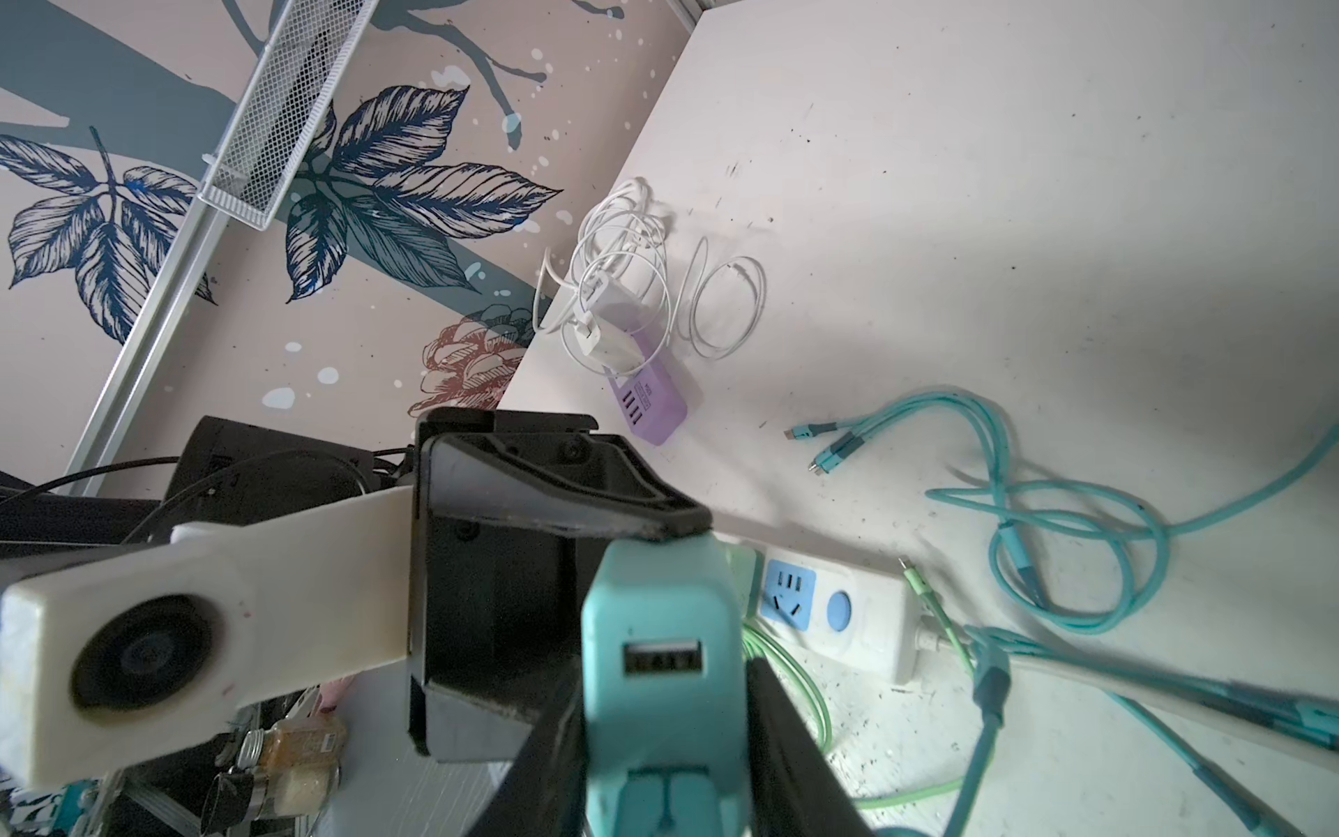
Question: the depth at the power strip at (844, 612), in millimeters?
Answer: 272 millimeters.

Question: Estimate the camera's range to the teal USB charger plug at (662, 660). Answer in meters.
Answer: 0.074 meters.

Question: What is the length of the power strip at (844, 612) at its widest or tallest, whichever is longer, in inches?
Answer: 3.6 inches.

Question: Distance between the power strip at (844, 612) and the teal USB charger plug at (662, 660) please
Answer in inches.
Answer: 9.2 inches.

